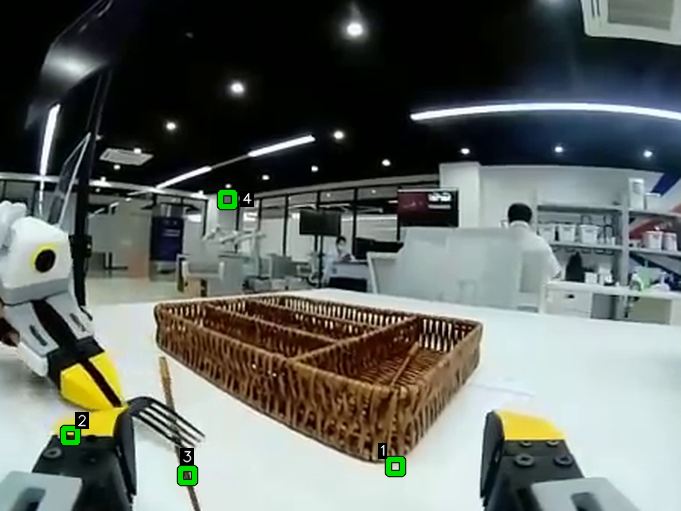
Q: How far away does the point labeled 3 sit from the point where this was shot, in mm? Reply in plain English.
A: From the lens, the point labeled 3 is about 138 millimetres away.
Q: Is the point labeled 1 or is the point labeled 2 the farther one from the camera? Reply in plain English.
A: Of the point labeled 1 and the point labeled 2, the more remote from the camera is the point labeled 1.
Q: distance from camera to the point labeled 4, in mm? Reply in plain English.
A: The photo places the point labeled 4 at a depth of 5283 millimetres.
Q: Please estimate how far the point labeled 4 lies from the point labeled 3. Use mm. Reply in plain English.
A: From the point labeled 4 to the point labeled 3 it is 5583 millimetres.
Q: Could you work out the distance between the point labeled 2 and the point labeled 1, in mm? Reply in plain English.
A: The point labeled 2 and the point labeled 1 sit about 182 millimetres from each other.
